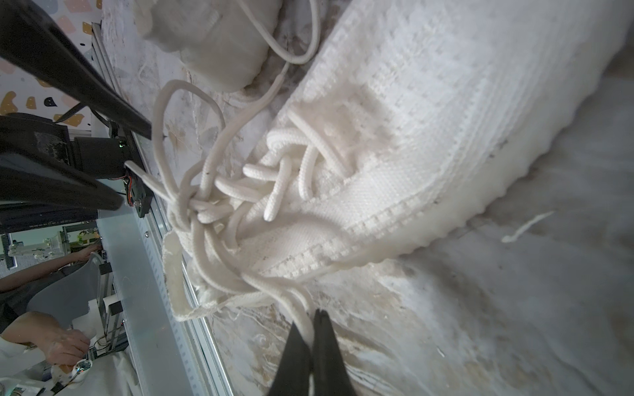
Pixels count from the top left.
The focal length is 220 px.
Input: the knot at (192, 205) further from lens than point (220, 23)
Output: no
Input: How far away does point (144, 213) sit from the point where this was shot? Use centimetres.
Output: roughly 37.0 cm
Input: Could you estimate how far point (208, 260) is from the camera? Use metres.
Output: roughly 0.090 m
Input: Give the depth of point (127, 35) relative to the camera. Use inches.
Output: roughly 13.3 in
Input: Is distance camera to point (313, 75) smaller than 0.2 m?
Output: yes
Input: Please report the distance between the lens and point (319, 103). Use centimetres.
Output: roughly 8.2 cm
